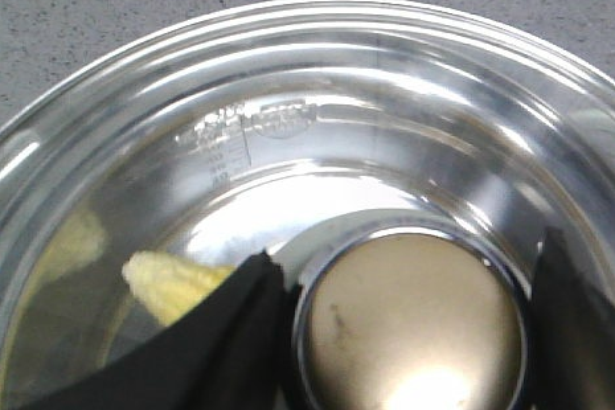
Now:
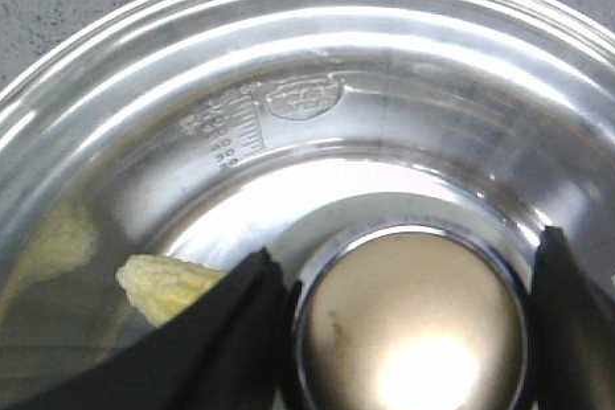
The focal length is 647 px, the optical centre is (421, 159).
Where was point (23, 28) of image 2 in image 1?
[40, 67]
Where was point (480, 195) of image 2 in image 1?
[435, 201]
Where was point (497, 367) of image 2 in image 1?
moved
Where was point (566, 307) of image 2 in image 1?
on the gripper
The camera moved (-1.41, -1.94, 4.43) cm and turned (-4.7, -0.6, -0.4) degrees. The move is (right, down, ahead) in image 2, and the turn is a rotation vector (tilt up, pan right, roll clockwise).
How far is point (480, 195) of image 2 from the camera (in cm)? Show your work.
In image 1: (435, 201)
Lens distortion: small
Without the rotation = (435, 201) rotated by (4.7, 0.6, 0.4) degrees = (442, 148)
Disparity in y = 148 - 195 = -47 px
Pixels from centre = 148 - 159 = -11 px
Depth = (focal length * move down - pixels from centre * move ahead) / disparity = (647 * (-1.94) - (-11) * 4.43) / (-47) = (-1255.18 - (-48.73)) / (-47) = -1206.45 / (-47) = 25.7 cm
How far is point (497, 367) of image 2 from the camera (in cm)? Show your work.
In image 1: it moved, so can't triangulate
Depth by eye: about 10.4 cm
